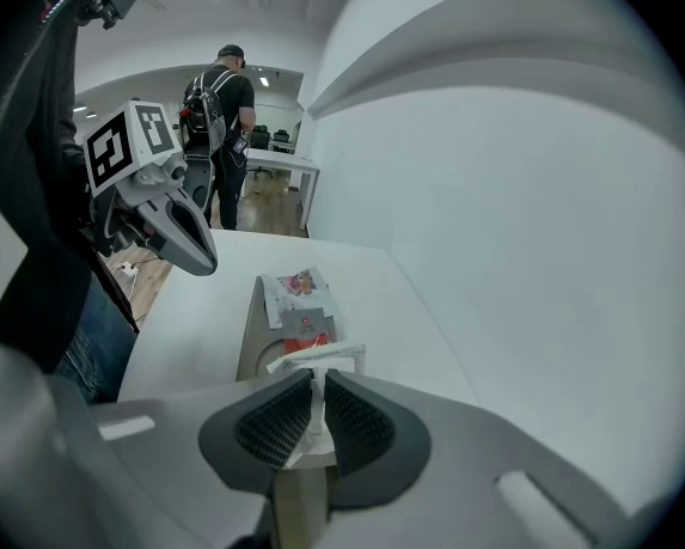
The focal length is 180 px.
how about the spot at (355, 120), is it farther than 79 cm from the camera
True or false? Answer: True.
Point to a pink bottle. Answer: I don't see the pink bottle anywhere in the frame.
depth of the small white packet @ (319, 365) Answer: 11.7 cm.
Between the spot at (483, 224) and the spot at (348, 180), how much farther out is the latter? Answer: 70.7 cm.
